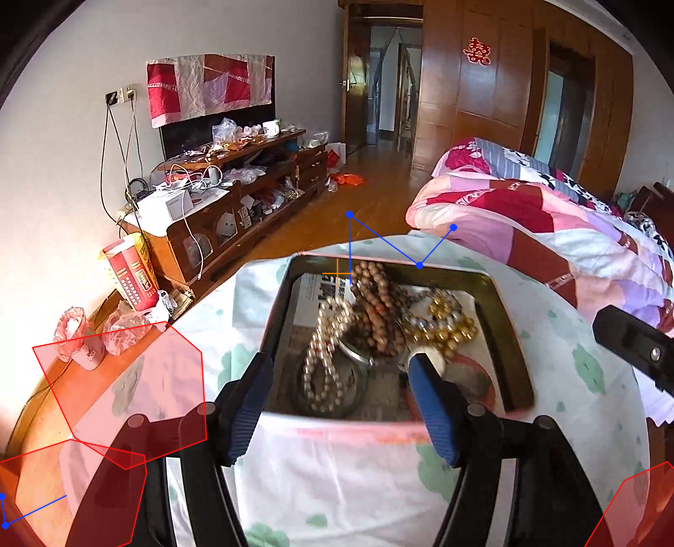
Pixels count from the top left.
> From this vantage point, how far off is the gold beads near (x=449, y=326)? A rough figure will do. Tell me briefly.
207 mm, roughly.
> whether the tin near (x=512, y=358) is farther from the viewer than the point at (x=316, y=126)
No.
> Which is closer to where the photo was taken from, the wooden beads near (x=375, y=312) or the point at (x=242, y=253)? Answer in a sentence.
The wooden beads near (x=375, y=312) sit closer.
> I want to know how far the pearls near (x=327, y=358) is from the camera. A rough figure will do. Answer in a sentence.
The pearls near (x=327, y=358) sit about 186 mm away.
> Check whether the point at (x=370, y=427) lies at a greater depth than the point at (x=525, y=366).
No.
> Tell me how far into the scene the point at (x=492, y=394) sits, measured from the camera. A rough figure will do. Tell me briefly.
Close to 175 mm.
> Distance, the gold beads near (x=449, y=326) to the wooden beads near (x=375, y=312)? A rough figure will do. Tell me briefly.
Estimated: 66 mm.
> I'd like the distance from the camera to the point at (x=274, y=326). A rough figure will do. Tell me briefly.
Roughly 194 mm from the viewpoint.
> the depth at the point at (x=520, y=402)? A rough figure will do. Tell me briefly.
Looks like 146 mm.
